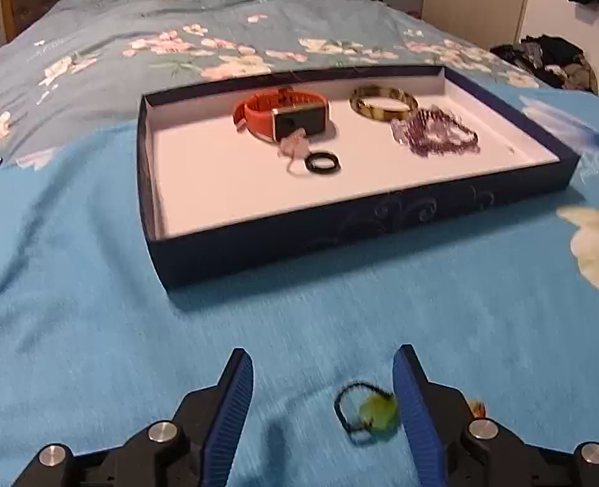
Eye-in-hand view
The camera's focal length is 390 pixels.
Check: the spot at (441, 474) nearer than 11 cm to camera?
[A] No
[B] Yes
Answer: B
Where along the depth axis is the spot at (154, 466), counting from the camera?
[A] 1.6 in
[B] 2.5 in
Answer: B
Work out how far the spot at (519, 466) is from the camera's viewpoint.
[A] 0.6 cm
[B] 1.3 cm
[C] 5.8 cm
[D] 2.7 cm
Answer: C
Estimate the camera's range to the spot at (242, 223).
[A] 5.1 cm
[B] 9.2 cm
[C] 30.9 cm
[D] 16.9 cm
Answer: D
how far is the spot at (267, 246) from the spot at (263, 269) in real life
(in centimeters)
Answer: 1.3 cm
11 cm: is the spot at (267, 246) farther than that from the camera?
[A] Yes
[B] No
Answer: A
